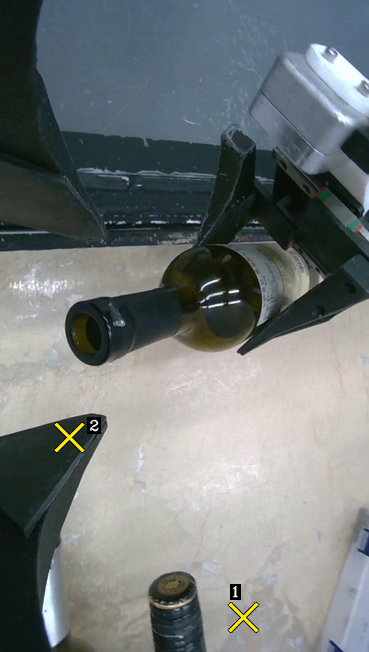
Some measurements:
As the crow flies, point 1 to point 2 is 0.36 metres.
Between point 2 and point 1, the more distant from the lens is point 1.
